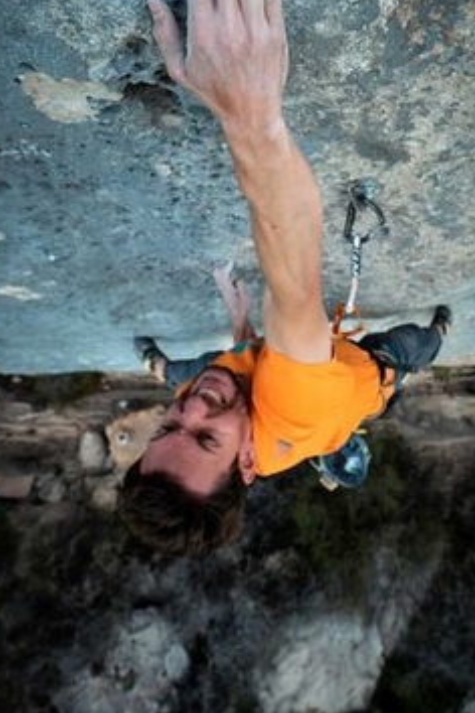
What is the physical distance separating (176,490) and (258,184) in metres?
1.51

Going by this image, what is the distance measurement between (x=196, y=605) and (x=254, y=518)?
0.86m

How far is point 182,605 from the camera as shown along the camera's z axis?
547 centimetres

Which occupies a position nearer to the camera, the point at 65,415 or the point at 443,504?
the point at 65,415

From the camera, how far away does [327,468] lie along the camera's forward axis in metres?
3.10

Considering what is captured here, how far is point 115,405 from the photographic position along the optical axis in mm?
4671

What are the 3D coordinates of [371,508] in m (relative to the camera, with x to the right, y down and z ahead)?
(1.18, 1.33, 5.71)

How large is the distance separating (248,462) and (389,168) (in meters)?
1.10

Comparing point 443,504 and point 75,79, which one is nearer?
point 75,79

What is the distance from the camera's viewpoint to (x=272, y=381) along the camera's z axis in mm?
1804

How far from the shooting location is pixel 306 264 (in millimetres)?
1278

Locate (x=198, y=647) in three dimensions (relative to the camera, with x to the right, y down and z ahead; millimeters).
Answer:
(-331, 2448, 5518)

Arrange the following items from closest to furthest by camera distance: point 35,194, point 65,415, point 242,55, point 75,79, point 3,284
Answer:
1. point 242,55
2. point 75,79
3. point 35,194
4. point 3,284
5. point 65,415

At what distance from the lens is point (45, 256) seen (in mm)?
2320

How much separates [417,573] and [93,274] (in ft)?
15.3

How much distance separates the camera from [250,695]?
18.2 ft

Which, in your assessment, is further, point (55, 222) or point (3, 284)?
point (3, 284)

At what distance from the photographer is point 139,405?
15.4ft

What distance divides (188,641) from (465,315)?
3.82m

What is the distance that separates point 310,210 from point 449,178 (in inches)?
34.8

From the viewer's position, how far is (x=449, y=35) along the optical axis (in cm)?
138

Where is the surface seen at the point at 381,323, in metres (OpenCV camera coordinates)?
(0.71, -0.17, 3.18)

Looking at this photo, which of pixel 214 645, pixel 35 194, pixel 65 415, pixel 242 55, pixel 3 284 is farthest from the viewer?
pixel 214 645
